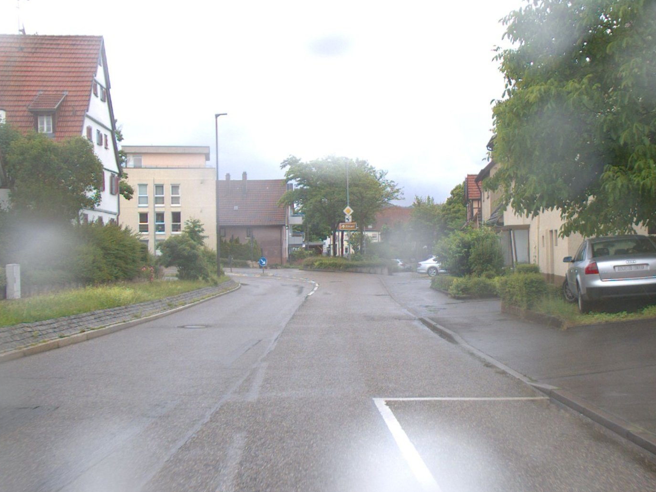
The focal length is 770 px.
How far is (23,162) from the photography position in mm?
28358

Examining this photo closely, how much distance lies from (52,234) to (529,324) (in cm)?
1995

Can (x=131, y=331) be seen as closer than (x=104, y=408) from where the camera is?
No

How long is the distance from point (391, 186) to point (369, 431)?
5528cm

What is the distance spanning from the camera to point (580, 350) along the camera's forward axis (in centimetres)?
1135

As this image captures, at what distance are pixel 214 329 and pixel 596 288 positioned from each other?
25.6ft

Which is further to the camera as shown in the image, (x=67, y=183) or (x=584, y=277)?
(x=67, y=183)

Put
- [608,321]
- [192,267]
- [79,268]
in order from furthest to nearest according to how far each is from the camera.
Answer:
[192,267] > [79,268] > [608,321]

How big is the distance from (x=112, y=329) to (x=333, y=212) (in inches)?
2088

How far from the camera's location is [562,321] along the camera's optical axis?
46.3 ft

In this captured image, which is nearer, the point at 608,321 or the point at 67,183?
the point at 608,321

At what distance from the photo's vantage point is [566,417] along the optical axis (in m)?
7.36

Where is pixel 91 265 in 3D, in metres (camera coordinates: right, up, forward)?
(-8.99, -0.71, 29.69)

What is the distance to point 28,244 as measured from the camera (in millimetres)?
28263

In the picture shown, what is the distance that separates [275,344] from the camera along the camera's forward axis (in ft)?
44.9

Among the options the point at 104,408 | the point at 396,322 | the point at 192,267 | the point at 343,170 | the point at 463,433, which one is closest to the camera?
the point at 463,433

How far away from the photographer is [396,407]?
7.96 meters

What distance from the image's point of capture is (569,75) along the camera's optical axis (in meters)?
17.3

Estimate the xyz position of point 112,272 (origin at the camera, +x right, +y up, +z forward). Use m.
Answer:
(-9.08, -1.09, 32.86)

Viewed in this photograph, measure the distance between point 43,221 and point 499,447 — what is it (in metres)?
25.6

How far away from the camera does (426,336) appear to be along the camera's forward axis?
49.8 ft

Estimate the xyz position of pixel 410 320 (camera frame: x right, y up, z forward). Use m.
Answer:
(2.04, -1.75, 18.86)

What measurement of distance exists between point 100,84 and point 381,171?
24.7m
